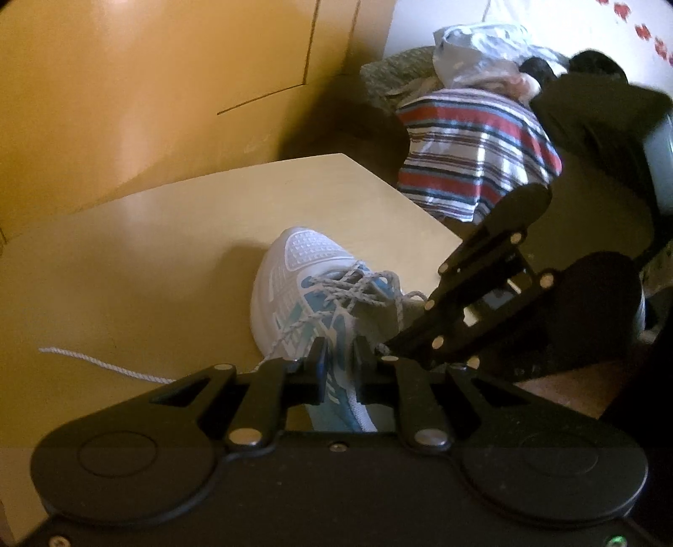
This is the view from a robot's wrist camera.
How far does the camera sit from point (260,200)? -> 42.8 centimetres
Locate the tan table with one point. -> (168,253)
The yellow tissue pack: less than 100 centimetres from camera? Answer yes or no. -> not in view
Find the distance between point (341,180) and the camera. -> 51.6 centimetres
